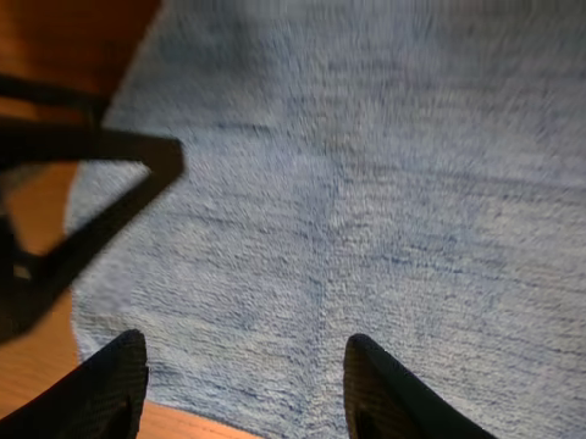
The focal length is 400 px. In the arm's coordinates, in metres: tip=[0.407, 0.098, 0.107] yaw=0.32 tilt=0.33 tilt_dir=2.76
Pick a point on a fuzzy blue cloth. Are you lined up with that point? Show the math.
Fuzzy blue cloth: pixel (398, 207)
Going straight down, the gripper lands at: (301, 238)
Offset right in the picture ~ 0.045 m
Offset up in the picture ~ 0.019 m
Picture right, in the arm's axes = (cos(yaw), sin(yaw)) = (cos(0.32), sin(0.32)) = (0.949, 0.315)
Picture up, in the arm's axes = (-sin(yaw), cos(yaw)) = (-0.315, 0.949)
Move = offset right * picture right + offset up * picture up = 0.045 * (0.949, 0.315) + 0.019 * (-0.315, 0.949) = (0.037, 0.032) m
Target = tip + move = (0.407, 0.098) + (0.037, 0.032) = (0.444, 0.130) m
Distance to move = sqrt(0.037**2 + 0.032**2) = 0.049 m
Lined up (within 0.02 m)? 0.049 >= 0.02, so no
